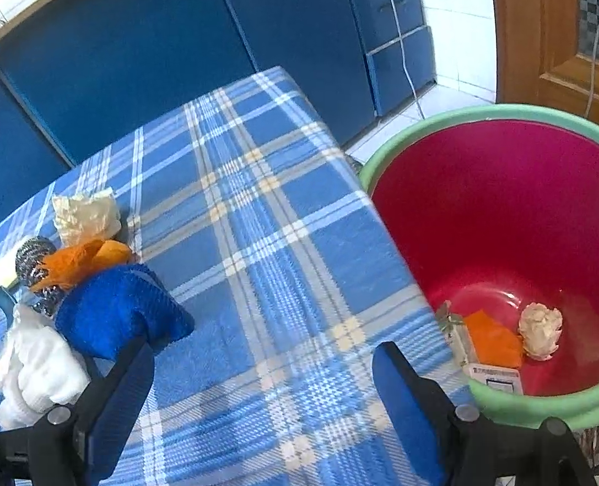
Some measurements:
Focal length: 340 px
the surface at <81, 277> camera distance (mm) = 177
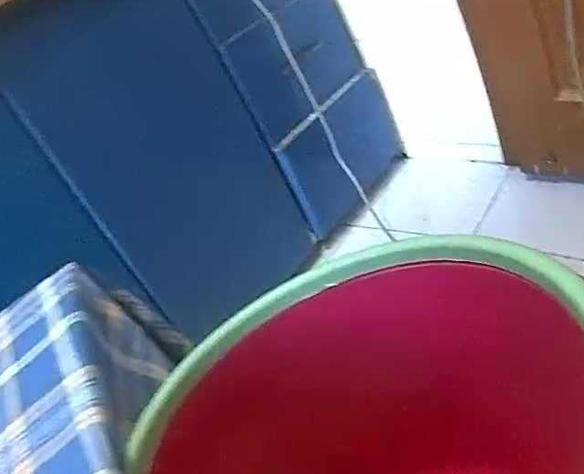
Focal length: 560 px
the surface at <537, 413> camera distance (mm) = 299
